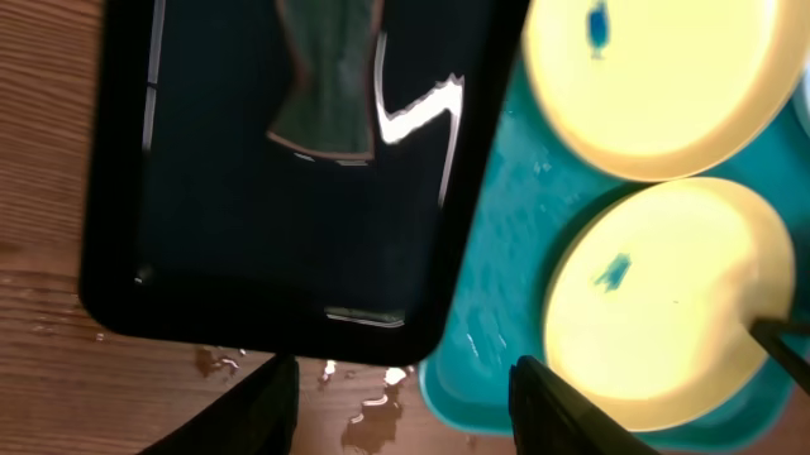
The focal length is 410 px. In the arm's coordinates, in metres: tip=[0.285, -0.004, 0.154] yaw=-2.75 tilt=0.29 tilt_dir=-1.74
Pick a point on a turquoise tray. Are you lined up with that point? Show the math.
Turquoise tray: pixel (544, 194)
Spot straight below the gripper: (363, 228)
Offset right in the image: about 0.117 m
Offset up in the image: about 0.020 m
Image right, in the arm's axes = (cos(yaw), sin(yaw)) = (cos(-2.75), sin(-2.75)) = (-0.924, -0.382)
Image up, in the arm's axes = (-sin(yaw), cos(yaw)) = (0.382, -0.924)
Move = offset right * image right + offset up * image up = 0.117 * (-0.924, -0.382) + 0.020 * (0.382, -0.924) = (-0.100, -0.063) m
Goal = tip + move = (0.285, -0.004) + (-0.100, -0.063) = (0.185, -0.067) m
Distance to move = sqrt((-0.100)^2 + (-0.063)^2) = 0.118 m
Lined up (within 0.02 m)? 0.118 >= 0.02, so no
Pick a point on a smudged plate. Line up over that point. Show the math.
Smudged plate: pixel (665, 76)
Spot straight below the gripper: (363, 228)
Offset right in the image: about 0.189 m
Offset up in the image: about 0.094 m
Image right, in the arm's axes = (cos(yaw), sin(yaw)) = (cos(-2.75), sin(-2.75)) = (-0.924, -0.382)
Image up, in the arm's axes = (-sin(yaw), cos(yaw)) = (0.382, -0.924)
Move = offset right * image right + offset up * image up = 0.189 * (-0.924, -0.382) + 0.094 * (0.382, -0.924) = (-0.139, -0.159) m
Goal = tip + move = (0.285, -0.004) + (-0.139, -0.159) = (0.146, -0.163) m
Distance to move = sqrt((-0.139)^2 + (-0.159)^2) = 0.211 m
Already lined up (within 0.02 m)? 0.211 >= 0.02, so no
